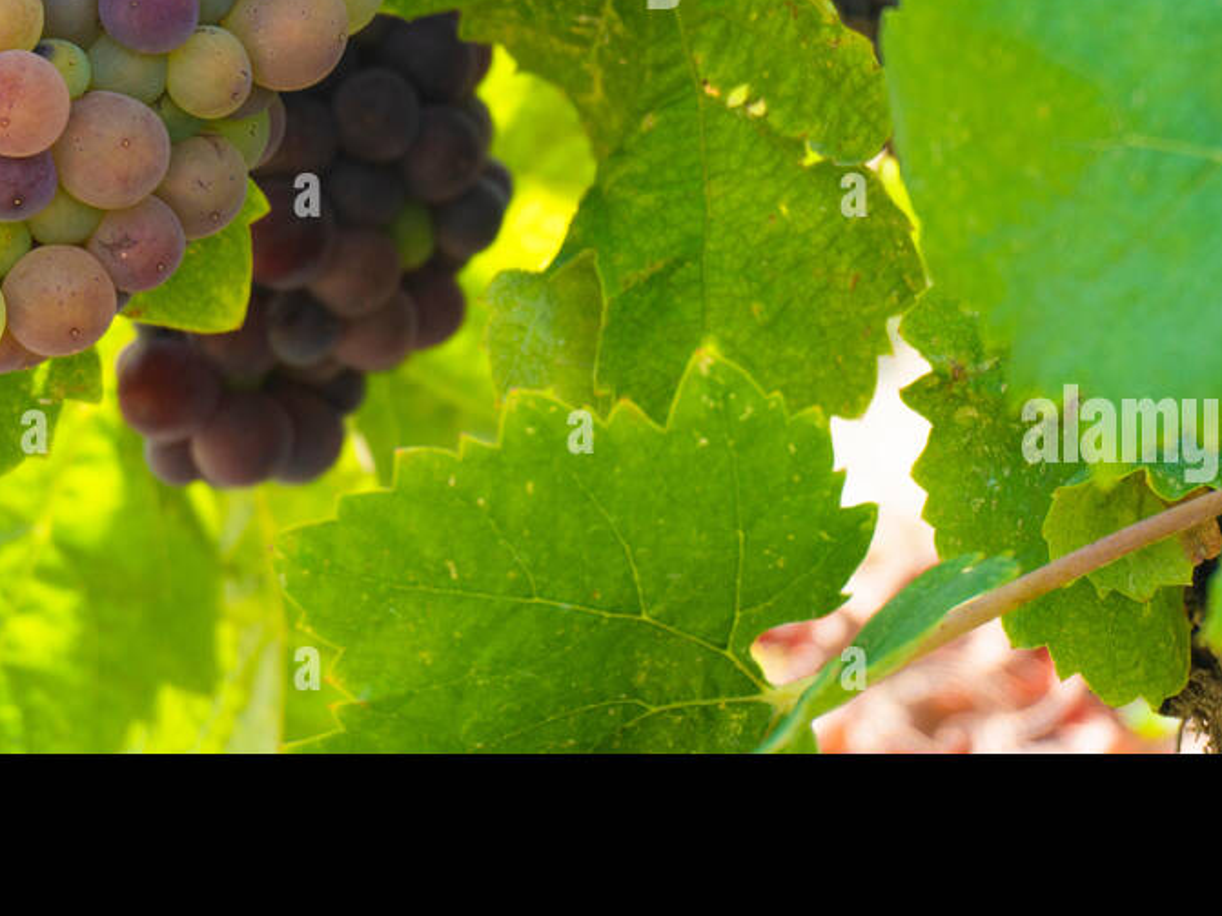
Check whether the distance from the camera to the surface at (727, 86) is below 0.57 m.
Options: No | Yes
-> Yes
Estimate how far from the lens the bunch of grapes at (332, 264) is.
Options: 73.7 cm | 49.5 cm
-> 49.5 cm
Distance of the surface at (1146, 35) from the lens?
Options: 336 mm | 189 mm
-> 336 mm
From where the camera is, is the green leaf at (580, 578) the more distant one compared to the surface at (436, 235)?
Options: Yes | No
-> No
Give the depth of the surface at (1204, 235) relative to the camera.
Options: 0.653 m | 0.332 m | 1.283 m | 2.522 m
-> 0.332 m
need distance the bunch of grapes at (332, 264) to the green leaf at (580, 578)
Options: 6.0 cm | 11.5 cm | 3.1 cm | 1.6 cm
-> 11.5 cm
